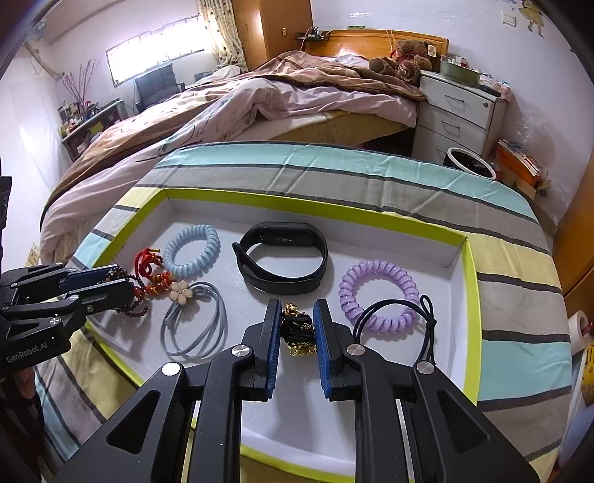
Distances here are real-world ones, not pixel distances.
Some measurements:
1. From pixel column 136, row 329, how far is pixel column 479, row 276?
A straight line from pixel column 136, row 329 to pixel column 479, row 276 would be 27.5 cm long.
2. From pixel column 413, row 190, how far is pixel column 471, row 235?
A straight line from pixel column 413, row 190 to pixel column 471, row 235 would be 7.7 cm long.
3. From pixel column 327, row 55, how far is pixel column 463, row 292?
A straight line from pixel column 327, row 55 to pixel column 463, row 292 would be 226.9 cm long.
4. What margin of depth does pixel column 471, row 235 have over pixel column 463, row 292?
From the viewpoint, pixel column 471, row 235 is farther than pixel column 463, row 292 by approximately 5.0 cm.
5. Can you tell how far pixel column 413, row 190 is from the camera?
In this image, the depth of pixel column 413, row 190 is roughly 20.9 cm.
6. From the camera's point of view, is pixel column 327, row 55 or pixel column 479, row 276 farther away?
Ranking pixel column 479, row 276 and pixel column 327, row 55 by depth, the farther comes out as pixel column 327, row 55.
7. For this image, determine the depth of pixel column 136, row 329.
The range from the camera to pixel column 136, row 329 is 13.8 cm.
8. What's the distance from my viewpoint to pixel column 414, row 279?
From where the picture was taken, pixel column 414, row 279 is about 14.6 cm away.
